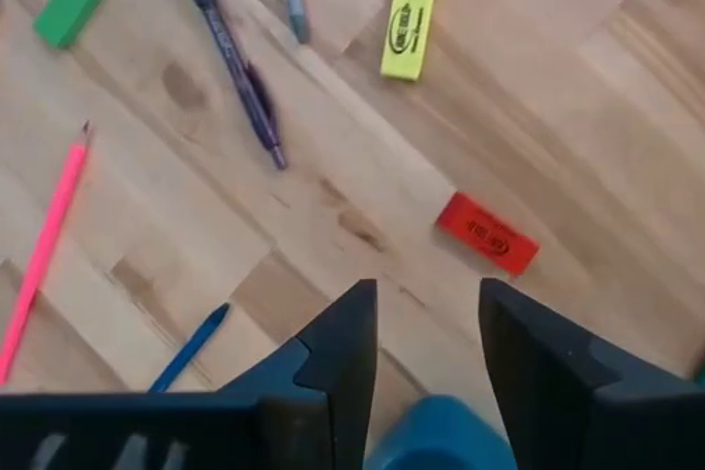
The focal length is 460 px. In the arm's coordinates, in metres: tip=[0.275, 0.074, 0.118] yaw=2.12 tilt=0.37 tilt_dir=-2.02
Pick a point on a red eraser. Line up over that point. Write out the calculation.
Red eraser: pixel (489, 233)
Spot straight below the gripper: (461, 244)
Offset right in the picture ≈ 0.014 m
Offset up in the picture ≈ 0.006 m
Picture right, in the arm's axes = (cos(yaw), sin(yaw)) = (cos(2.12), sin(2.12)) = (-0.522, 0.853)
Picture up, in the arm's axes = (-sin(yaw), cos(yaw)) = (-0.853, -0.522)
Move = offset right × picture right + offset up × picture up = 0.014 × (-0.522, 0.853) + 0.006 × (-0.853, -0.522) = (-0.012, 0.009) m
Target = tip + move = (0.275, 0.074) + (-0.012, 0.009) = (0.263, 0.083) m
Length of the move = √((-0.012)² + 0.009²) = 0.015 m
Already lined up (within 0.02 m)? 0.015 < 0.02, so yes
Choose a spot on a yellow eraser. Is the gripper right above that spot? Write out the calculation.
Yellow eraser: pixel (408, 28)
Spot straight below the gripper: (461, 244)
Offset right in the picture ≈ -0.028 m
Offset up in the picture ≈ 0.108 m
Picture right, in the arm's axes = (cos(yaw), sin(yaw)) = (cos(2.12), sin(2.12)) = (-0.522, 0.853)
Picture up, in the arm's axes = (-sin(yaw), cos(yaw)) = (-0.853, -0.522)
Move = offset right × picture right + offset up × picture up = -0.028 × (-0.522, 0.853) + 0.108 × (-0.853, -0.522) = (-0.078, -0.080) m
Target = tip + move = (0.275, 0.074) + (-0.078, -0.080) = (0.197, -0.006) m
Length of the move = √((-0.078)² + (-0.080)²) = 0.112 m
Lined up (within 0.02 m)? 0.112 ≥ 0.02, so no
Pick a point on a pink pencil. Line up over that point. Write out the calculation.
Pink pencil: pixel (41, 253)
Spot straight below the gripper: (461, 244)
Offset right in the picture ≈ -0.252 m
Offset up in the picture ≈ -0.011 m
Picture right, in the arm's axes = (cos(yaw), sin(yaw)) = (cos(2.12), sin(2.12)) = (-0.522, 0.853)
Picture up, in the arm's axes = (-sin(yaw), cos(yaw)) = (-0.853, -0.522)
Move = offset right × picture right + offset up × picture up = -0.252 × (-0.522, 0.853) + (-0.011) × (-0.853, -0.522) = (0.141, -0.209) m
Target = tip + move = (0.275, 0.074) + (0.141, -0.209) = (0.416, -0.135) m
Length of the move = √(0.141² + (-0.209)²) = 0.252 m
Already lined up (within 0.02 m)? 0.252 ≥ 0.02, so no
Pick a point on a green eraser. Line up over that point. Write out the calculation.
Green eraser: pixel (70, 6)
Spot straight below the gripper: (461, 244)
Offset right in the picture ≈ -0.224 m
Offset up in the picture ≈ 0.134 m
Picture right, in the arm's axes = (cos(yaw), sin(yaw)) = (cos(2.12), sin(2.12)) = (-0.522, 0.853)
Picture up, in the arm's axes = (-sin(yaw), cos(yaw)) = (-0.853, -0.522)
Move = offset right × picture right + offset up × picture up = -0.224 × (-0.522, 0.853) + 0.134 × (-0.853, -0.522) = (0.003, -0.261) m
Target = tip + move = (0.275, 0.074) + (0.003, -0.261) = (0.278, -0.187) m
Length of the move = √(0.003² + (-0.261)²) = 0.261 m
Already lined up (within 0.02 m)? 0.261 ≥ 0.02, so no
